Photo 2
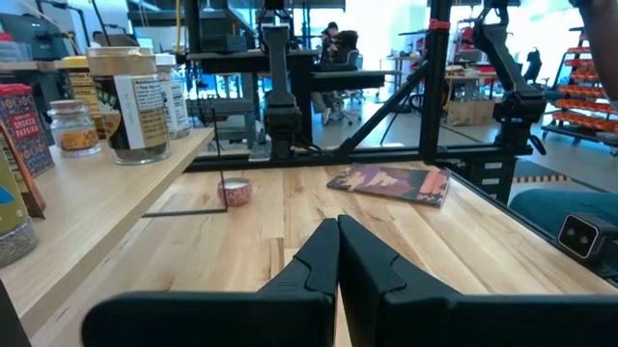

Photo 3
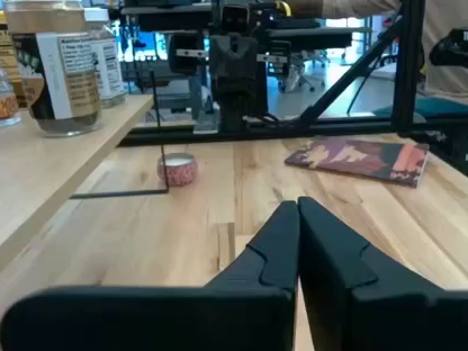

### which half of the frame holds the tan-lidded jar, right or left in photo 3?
left

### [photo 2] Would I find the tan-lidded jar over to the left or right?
left

